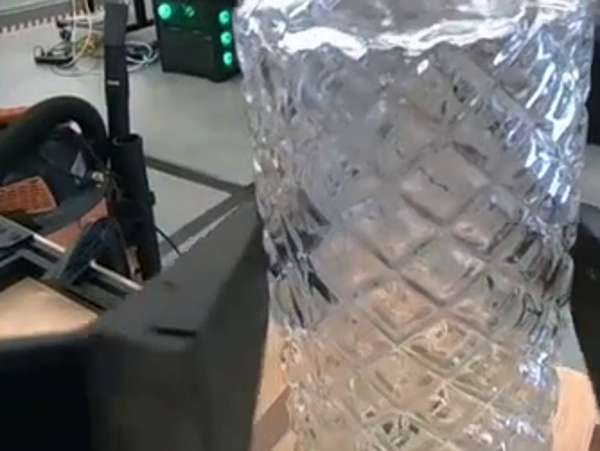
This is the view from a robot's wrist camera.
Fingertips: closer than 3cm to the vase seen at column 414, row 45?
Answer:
no
